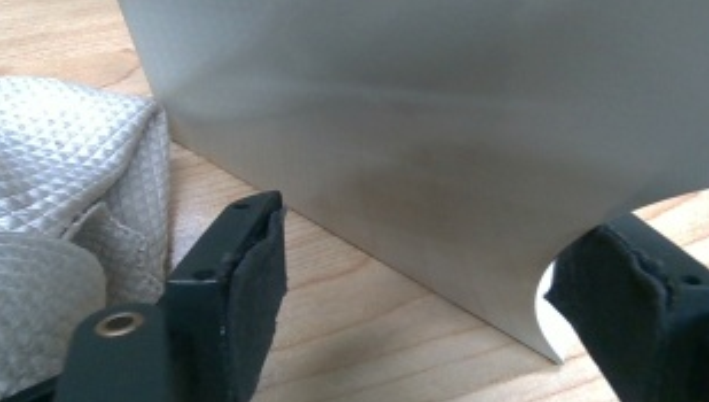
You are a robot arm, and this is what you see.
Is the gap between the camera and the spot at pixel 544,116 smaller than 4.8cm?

No.

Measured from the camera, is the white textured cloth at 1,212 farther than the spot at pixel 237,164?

No.

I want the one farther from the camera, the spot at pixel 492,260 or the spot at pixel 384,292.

spot at pixel 384,292

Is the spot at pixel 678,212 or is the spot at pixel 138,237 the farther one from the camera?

spot at pixel 678,212

